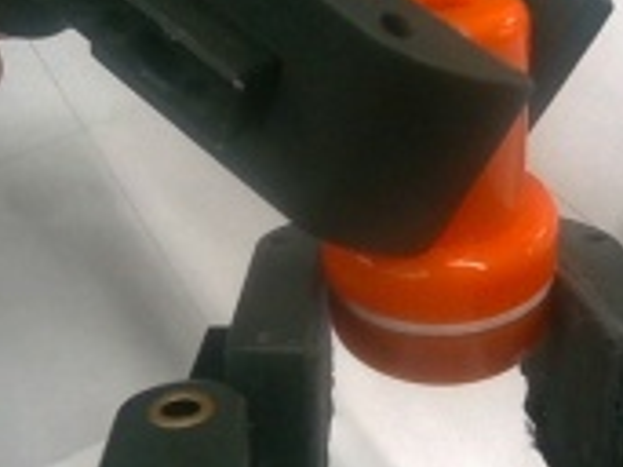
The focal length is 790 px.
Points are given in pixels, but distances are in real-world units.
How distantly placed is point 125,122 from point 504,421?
14.6 cm

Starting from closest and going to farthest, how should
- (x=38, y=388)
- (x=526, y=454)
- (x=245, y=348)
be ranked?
1. (x=245, y=348)
2. (x=526, y=454)
3. (x=38, y=388)

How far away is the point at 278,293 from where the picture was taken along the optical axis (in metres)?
0.079

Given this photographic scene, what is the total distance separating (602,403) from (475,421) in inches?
3.48

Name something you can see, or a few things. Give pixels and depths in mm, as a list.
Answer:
- stamp (446,268): 76 mm

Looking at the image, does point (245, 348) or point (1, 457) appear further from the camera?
point (1, 457)

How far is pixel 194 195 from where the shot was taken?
0.705ft

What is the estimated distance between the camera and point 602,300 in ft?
0.244

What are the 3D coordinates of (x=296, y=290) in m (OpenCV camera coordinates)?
(-0.001, 0.006, 0.079)

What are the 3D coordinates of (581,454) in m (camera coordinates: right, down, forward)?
(0.026, 0.021, 0.076)

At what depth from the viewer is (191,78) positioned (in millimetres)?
84

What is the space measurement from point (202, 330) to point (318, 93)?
111mm

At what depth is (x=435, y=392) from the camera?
6.36 inches

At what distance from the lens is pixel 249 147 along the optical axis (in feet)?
0.267

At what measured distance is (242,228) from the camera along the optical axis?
0.669 ft

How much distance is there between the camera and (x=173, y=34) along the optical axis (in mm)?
82

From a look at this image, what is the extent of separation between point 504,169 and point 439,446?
0.092m

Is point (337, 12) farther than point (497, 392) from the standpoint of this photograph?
No
